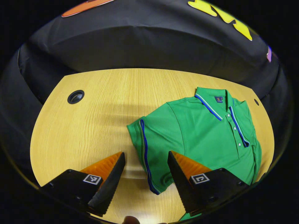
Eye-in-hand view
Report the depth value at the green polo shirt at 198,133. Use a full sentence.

The distance from the camera to the green polo shirt at 198,133 comes out to 18.4 cm.

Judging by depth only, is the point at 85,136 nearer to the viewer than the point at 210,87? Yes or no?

yes

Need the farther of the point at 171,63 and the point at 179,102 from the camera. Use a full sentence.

When the point at 171,63 and the point at 179,102 are compared by camera distance, the farther is the point at 171,63.

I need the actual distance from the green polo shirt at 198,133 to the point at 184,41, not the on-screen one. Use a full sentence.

The direct distance between the green polo shirt at 198,133 and the point at 184,41 works out to 30.0 cm.

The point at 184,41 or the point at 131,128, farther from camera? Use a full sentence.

Ranking the point at 184,41 and the point at 131,128 by depth, the farther comes out as the point at 184,41.

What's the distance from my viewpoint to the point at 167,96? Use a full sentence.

Looking through the camera, the point at 167,96 is about 24.4 cm away.

